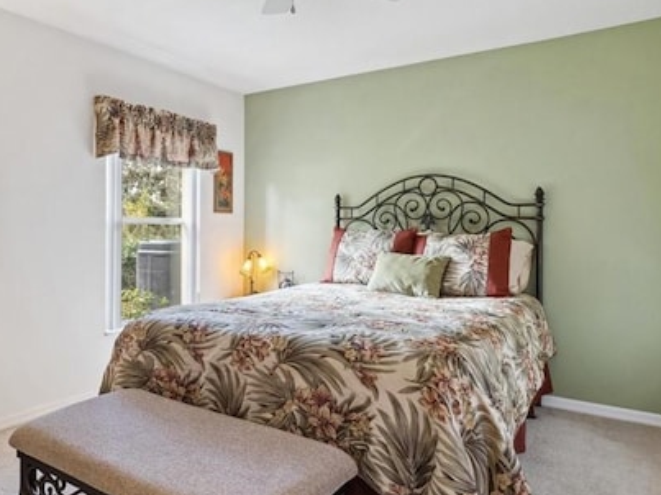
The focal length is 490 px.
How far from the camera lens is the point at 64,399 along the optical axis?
324cm

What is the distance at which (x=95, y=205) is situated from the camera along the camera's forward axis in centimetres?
339

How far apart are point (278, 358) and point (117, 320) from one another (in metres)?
2.21

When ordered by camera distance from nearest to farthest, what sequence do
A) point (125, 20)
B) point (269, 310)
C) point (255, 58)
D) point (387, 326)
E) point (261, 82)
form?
point (387, 326) → point (269, 310) → point (125, 20) → point (255, 58) → point (261, 82)

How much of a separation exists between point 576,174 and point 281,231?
8.08ft

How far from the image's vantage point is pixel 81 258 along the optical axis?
332 centimetres

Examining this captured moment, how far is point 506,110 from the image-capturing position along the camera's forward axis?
3.56m

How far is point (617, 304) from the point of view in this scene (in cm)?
326

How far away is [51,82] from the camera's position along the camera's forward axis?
3062 millimetres

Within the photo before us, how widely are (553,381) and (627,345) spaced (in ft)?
1.69

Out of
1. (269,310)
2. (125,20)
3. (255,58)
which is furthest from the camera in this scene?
(255,58)

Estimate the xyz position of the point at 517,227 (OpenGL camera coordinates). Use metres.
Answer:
(1.31, 0.15, -3.55)

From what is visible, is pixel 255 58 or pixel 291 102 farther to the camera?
pixel 291 102

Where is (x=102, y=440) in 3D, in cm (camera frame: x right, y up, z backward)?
(-75, -63, -162)

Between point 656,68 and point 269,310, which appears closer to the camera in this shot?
point 269,310

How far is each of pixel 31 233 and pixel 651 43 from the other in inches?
158

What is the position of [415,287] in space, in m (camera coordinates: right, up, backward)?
(0.53, -0.25, -3.15)

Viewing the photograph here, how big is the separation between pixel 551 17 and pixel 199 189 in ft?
9.65

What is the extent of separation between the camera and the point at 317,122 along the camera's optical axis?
4392 millimetres

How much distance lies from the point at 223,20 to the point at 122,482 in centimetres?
266

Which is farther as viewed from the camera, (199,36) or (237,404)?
(199,36)

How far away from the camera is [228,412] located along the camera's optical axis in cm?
197

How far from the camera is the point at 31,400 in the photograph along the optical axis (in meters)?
3.05
